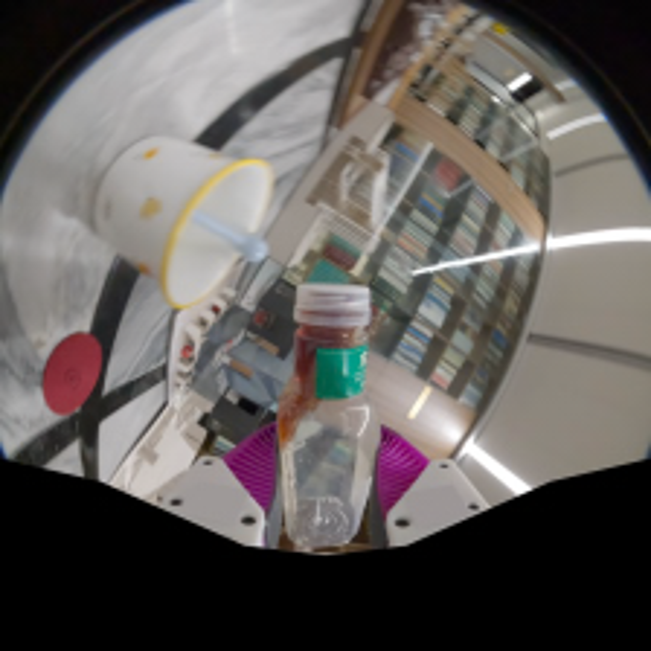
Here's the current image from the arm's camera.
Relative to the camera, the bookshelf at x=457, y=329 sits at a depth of 2.278 m.
